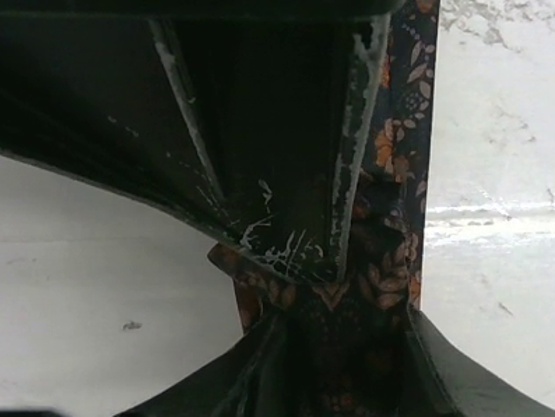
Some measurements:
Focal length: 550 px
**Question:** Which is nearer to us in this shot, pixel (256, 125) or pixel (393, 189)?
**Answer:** Pixel (256, 125)

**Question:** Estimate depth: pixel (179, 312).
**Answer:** 16.5 cm

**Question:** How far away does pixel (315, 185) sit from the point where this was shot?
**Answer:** 9.8 cm

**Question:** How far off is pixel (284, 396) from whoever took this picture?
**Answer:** 11.9 cm

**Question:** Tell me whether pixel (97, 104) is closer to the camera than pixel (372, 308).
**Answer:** Yep

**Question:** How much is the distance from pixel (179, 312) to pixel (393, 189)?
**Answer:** 7.5 cm

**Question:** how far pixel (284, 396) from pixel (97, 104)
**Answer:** 7.1 cm

